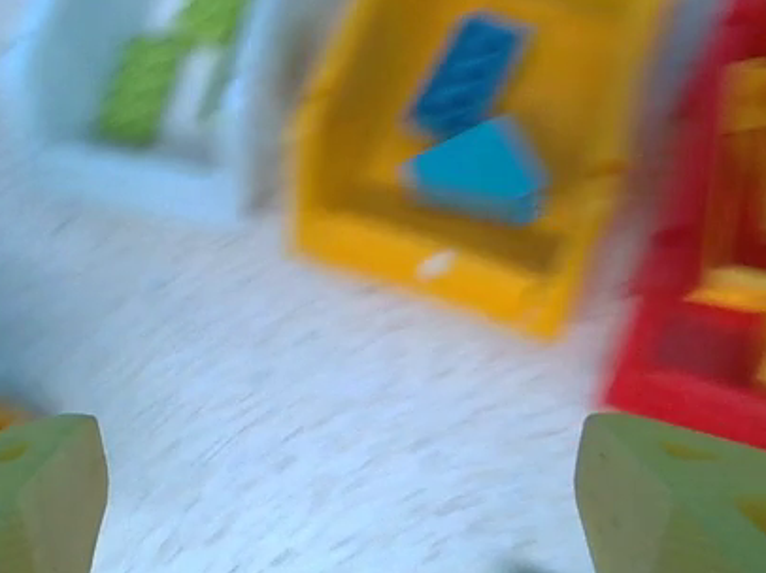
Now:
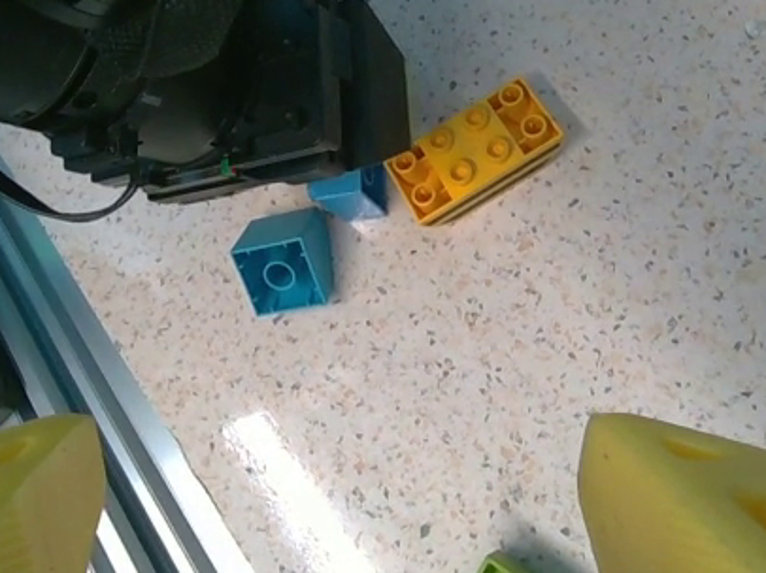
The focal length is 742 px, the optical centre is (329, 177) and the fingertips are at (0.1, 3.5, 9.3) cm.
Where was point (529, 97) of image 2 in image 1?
[3, 406]
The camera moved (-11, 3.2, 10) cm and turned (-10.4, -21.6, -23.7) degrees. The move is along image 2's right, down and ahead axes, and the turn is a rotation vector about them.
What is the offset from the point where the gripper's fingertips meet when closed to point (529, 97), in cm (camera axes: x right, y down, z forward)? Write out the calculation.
Match in image 1: (3, 406)
Lens distortion: small
Without the rotation = (3, 406) rotated by (10.4, 21.6, 23.7) degrees = (270, 175)
Parallax in x = 270 - 529 = -259 px
Pixels from centre = 270 - 329 = -59 px
Depth = (focal length × move right - pixels from centre × move ahead) / parallax = (742 × (-11) - (-59) × 10) / (-259) = (-8162 - (-590)) / (-259) = -7572 / (-259) = 29.2 cm
Right of the camera = (x - centre x) × depth / focal length = (529 - 329) × 29.2 / 742 = 7.9 cm
Down from the camera = (y - centre y) × depth / focal length = (97 - 177) × 29.2 / 742 = -3.1 cm
From the fingertips = (right, down, depth) - fingertips = (7.9, -3.1, 29.2) - (0.1, 3.5, 9.3) = (7.8, -6.6, 19.9) cm
Would the fingertips close on that exact spot? no
